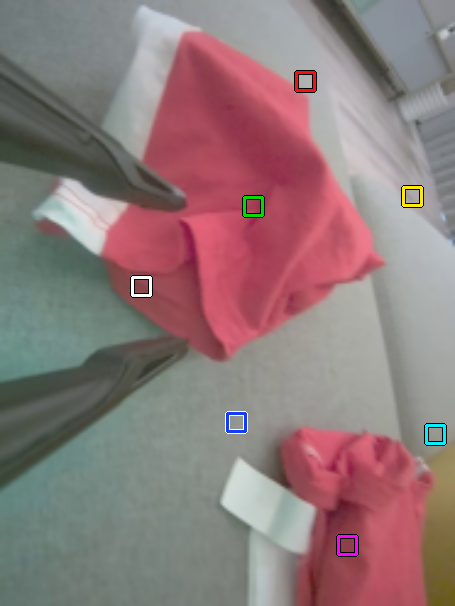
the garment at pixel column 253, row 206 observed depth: 6.0 in
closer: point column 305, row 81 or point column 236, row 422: Point column 236, row 422
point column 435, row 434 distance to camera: 22.6 in
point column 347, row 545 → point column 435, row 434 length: 19.8 in
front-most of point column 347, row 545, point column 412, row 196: Point column 347, row 545
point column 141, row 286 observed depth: 5.8 in
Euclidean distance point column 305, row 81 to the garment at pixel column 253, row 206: 13.6 in
